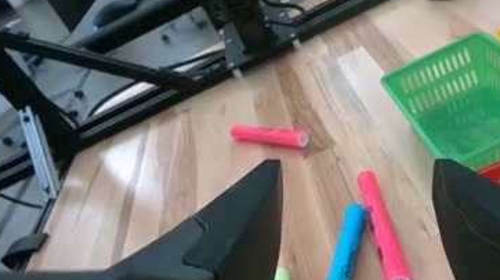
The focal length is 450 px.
- move needed by the fingertips to reach the pink marker at (x=398, y=276), gripper frame
[1] 1.9 inches left; 6.8 inches up; 6.1 inches forward [2] 1.9 inches left; 6.8 inches down; 6.1 inches forward [3] 1.9 inches right; 6.8 inches down; 6.1 inches forward [4] 1.9 inches right; 6.8 inches up; 6.1 inches forward
- 3
- Side offset from my fingertips to the green basket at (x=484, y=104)?
[1] 6.1 inches right [2] 6.1 inches left
- 1
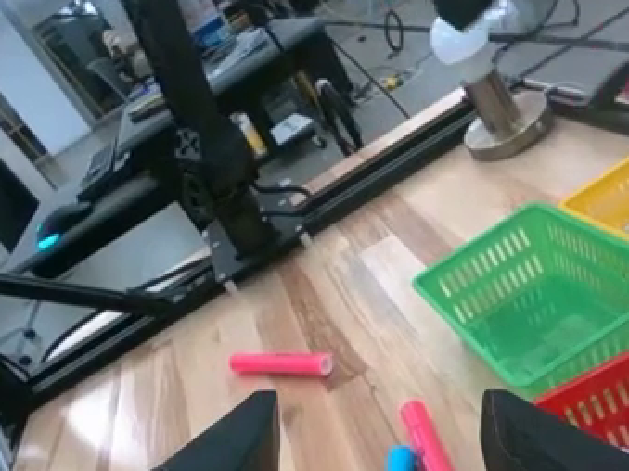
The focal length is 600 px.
- Side offset from my fingertips to the green basket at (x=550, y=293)?
[1] 6.2 inches right [2] 6.2 inches left
- 1
